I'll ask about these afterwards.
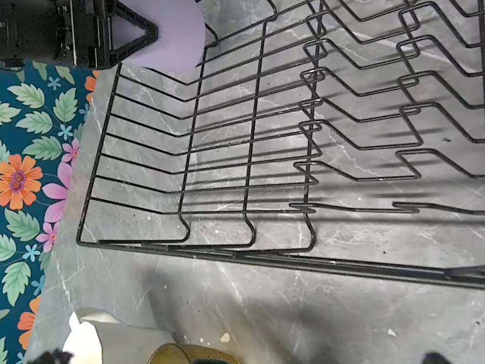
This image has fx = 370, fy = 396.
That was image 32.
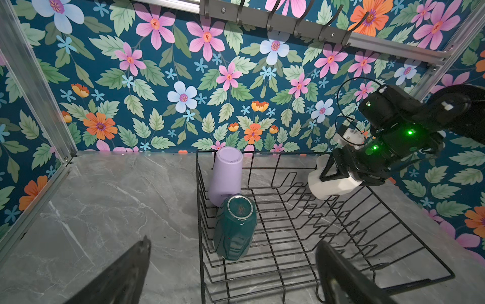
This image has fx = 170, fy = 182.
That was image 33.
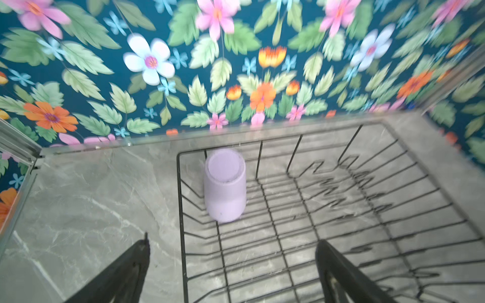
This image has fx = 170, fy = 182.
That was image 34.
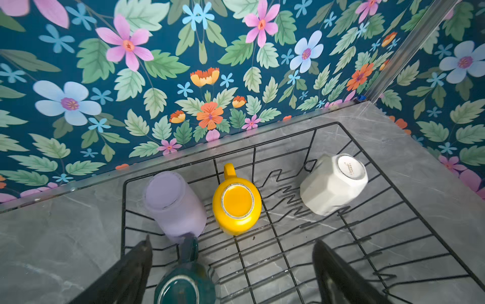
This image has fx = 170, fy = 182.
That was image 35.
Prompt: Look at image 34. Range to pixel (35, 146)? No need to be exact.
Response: It's 0.43 metres away.

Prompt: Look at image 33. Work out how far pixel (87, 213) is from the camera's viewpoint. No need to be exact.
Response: I'd say 0.39 metres.

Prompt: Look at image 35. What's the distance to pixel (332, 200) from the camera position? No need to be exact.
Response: Somewhere near 0.30 metres.

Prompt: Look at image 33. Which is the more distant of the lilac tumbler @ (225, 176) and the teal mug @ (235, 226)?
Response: Farther: the lilac tumbler

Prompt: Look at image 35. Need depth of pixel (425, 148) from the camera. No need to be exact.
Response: Somewhere near 0.53 metres.

